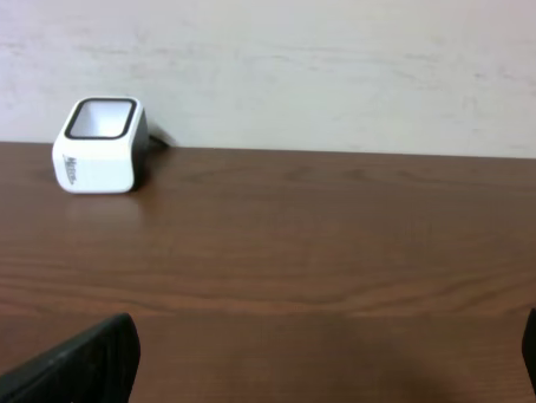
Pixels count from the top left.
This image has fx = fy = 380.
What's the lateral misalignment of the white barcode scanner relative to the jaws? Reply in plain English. The left-right offset of the white barcode scanner with respect to the end effector is 10.3 inches to the left.
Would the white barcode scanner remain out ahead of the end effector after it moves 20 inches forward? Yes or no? No
